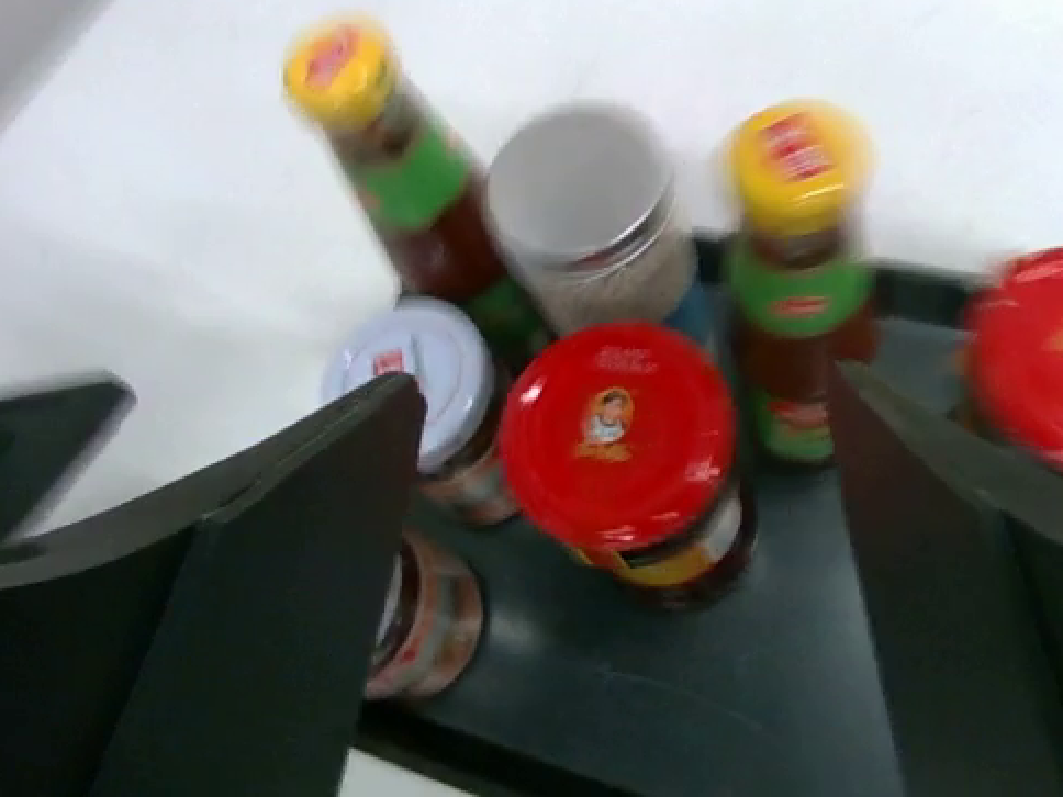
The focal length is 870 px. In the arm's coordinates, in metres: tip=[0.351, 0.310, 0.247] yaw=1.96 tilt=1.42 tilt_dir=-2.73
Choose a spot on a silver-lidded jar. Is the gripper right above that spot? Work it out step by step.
Silver-lidded jar: pixel (591, 236)
Where the gripper would land: (738, 621)
Gap right in the picture ≈ -0.026 m
Gap up in the picture ≈ 0.085 m
Picture right, in the arm's axes = (cos(yaw), sin(yaw)) = (cos(1.96), sin(1.96)) = (-0.379, 0.925)
Picture up, in the arm's axes = (-sin(yaw), cos(yaw)) = (-0.925, -0.379)
Move = gap right × picture right + gap up × picture up = -0.026 × (-0.379, 0.925) + 0.085 × (-0.925, -0.379) = (-0.069, -0.056) m
Target = tip + move = (0.351, 0.310) + (-0.069, -0.056) = (0.282, 0.254) m
Distance to move = √((-0.069)² + (-0.056)²) = 0.089 m
Lined up (within 0.02 m)? 0.089 ≥ 0.02, so no
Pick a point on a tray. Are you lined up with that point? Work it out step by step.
Tray: pixel (591, 692)
Where the gripper would land: (738, 621)
Gap right in the picture ≈ -0.059 m
Gap up in the picture ≈ -0.023 m
Picture right, in the arm's axes = (cos(yaw), sin(yaw)) = (cos(1.96), sin(1.96)) = (-0.379, 0.925)
Picture up, in the arm's axes = (-sin(yaw), cos(yaw)) = (-0.925, -0.379)
Move = gap right × picture right + gap up × picture up = -0.059 × (-0.379, 0.925) + (-0.023) × (-0.925, -0.379) = (0.044, -0.046) m
Target = tip + move = (0.351, 0.310) + (0.044, -0.046) = (0.395, 0.264) m
Distance to move = √(0.044² + (-0.046)²) = 0.064 m
Lined up (within 0.02 m)? 0.064 ≥ 0.02, so no
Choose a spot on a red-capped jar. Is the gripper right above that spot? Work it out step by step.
Red-capped jar: pixel (620, 418)
Where the gripper would land: (738, 621)
Gap right in the picture ≈ -0.019 m
Gap up in the picture ≈ 0.033 m
Picture right, in the arm's axes = (cos(yaw), sin(yaw)) = (cos(1.96), sin(1.96)) = (-0.379, 0.925)
Picture up, in the arm's axes = (-sin(yaw), cos(yaw)) = (-0.925, -0.379)
Move = gap right × picture right + gap up × picture up = -0.019 × (-0.379, 0.925) + 0.033 × (-0.925, -0.379) = (-0.023, -0.030) m
Target = tip + move = (0.351, 0.310) + (-0.023, -0.030) = (0.328, 0.280) m
Distance to move = √((-0.023)² + (-0.030)²) = 0.038 m
Lined up (within 0.02 m)? 0.038 ≥ 0.02, so no
